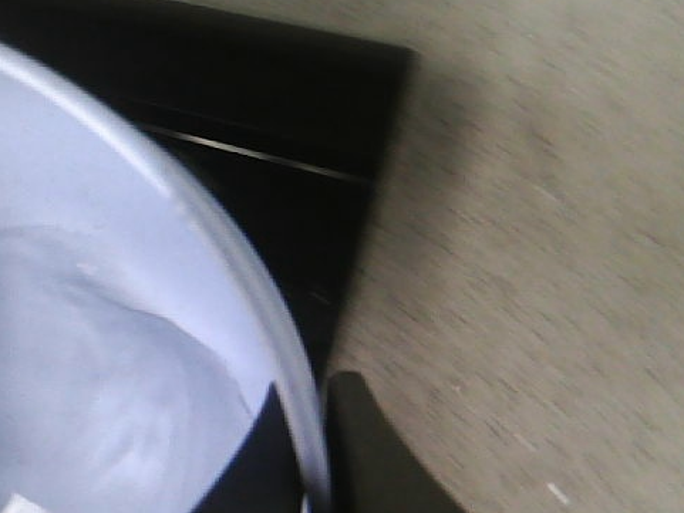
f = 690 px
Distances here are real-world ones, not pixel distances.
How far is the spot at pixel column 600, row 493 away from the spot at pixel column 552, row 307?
approximately 76 millimetres
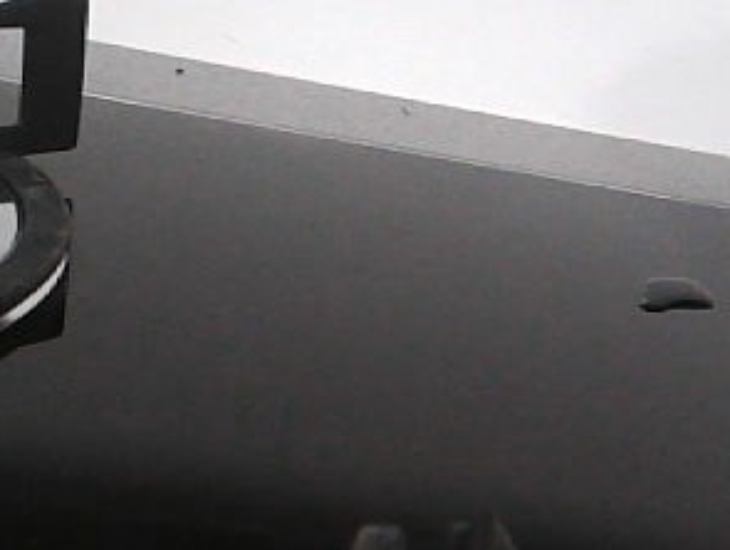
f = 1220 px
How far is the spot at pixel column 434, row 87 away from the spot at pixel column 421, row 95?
approximately 7 millimetres
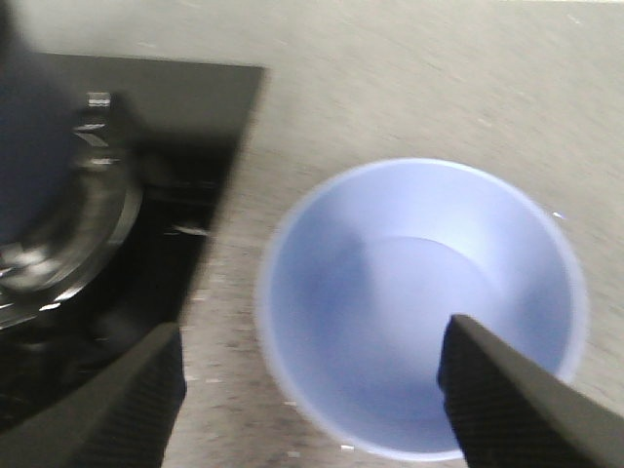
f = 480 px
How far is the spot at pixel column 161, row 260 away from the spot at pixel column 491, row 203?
approximately 213 millimetres
